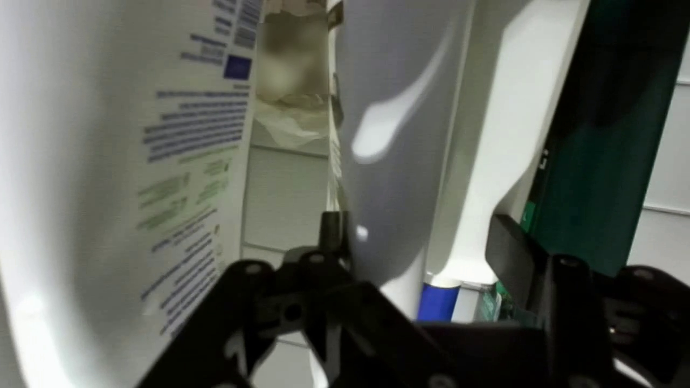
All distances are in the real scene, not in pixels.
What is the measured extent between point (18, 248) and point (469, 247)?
151 mm

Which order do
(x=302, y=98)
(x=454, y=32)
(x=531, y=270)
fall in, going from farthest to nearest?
1. (x=302, y=98)
2. (x=531, y=270)
3. (x=454, y=32)

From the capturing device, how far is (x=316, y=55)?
189 mm

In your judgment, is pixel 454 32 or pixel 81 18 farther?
pixel 454 32

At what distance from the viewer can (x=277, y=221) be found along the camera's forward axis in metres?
0.28

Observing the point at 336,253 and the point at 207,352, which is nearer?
the point at 207,352

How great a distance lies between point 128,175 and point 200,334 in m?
0.04

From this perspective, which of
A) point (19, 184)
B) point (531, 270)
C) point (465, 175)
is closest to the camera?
point (19, 184)

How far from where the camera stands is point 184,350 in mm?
83

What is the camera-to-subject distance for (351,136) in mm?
125

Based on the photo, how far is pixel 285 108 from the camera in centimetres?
19.2

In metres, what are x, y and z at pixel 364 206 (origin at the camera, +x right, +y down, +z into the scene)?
(0.006, 0.004, 0.132)

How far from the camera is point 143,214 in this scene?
0.11m

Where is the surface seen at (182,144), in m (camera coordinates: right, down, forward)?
(-0.048, -0.015, 0.117)

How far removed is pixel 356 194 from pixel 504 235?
6.5 cm

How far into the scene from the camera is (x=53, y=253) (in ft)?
0.28

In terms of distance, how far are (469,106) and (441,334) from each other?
90 mm

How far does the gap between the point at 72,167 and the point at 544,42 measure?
0.478 ft

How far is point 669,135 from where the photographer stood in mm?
223

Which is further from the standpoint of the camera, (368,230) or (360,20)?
(368,230)

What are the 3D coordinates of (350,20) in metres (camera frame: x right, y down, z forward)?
(0.001, -0.049, 0.112)

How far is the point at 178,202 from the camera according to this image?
0.12m

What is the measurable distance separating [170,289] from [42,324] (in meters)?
0.04
